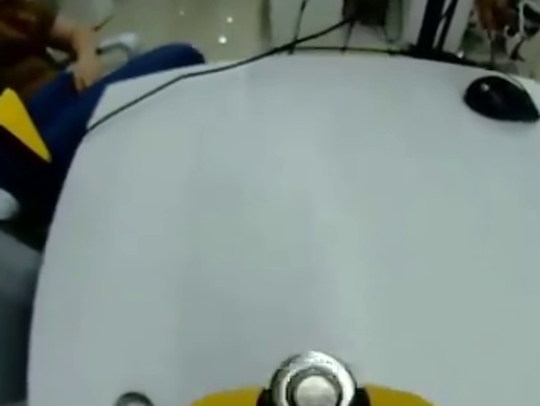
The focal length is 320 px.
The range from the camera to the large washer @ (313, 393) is 11.5 cm.
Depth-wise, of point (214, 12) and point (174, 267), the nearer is point (174, 267).
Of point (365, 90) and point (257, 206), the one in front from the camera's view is point (257, 206).
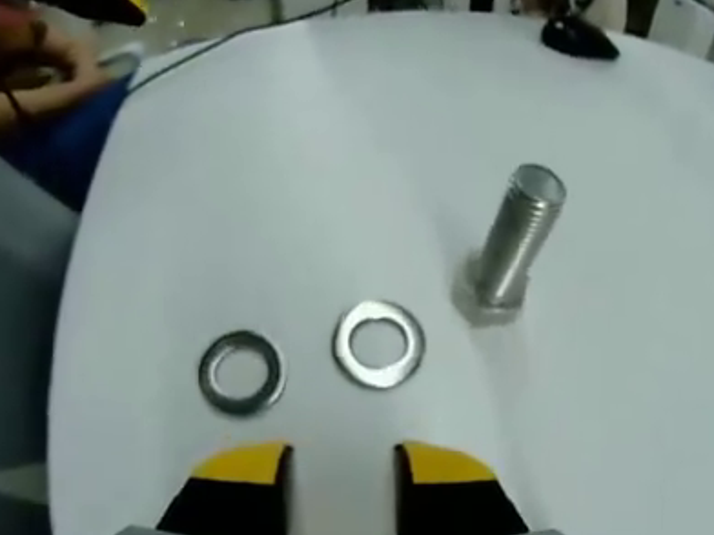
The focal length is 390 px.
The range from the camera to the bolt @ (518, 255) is 12.4 cm.
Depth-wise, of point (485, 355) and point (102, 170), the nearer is point (485, 355).
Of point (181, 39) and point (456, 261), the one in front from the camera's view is point (456, 261).
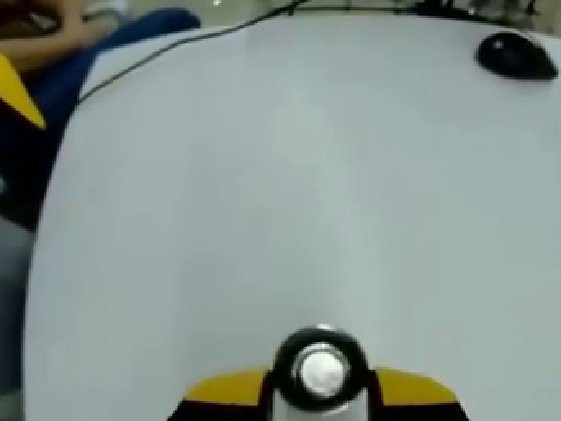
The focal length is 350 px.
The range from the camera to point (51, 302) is 20.2 cm.
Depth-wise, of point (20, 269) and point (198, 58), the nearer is point (20, 269).
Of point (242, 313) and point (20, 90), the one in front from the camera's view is point (20, 90).
